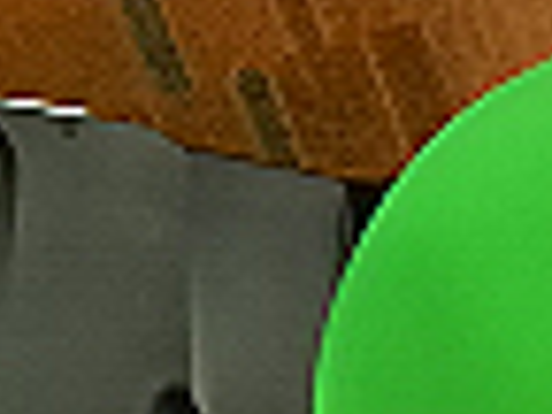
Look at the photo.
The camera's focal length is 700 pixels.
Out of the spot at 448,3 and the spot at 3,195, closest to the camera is the spot at 3,195.
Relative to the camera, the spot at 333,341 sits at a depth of 14.5 cm.
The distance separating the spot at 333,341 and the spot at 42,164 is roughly 37.5 cm.
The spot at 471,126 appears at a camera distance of 14.0 cm.
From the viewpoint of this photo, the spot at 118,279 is 48.2 cm away.
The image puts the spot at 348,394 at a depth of 13.3 cm.
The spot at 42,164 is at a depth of 47.2 cm.
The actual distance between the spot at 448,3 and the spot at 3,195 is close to 87.2 cm.
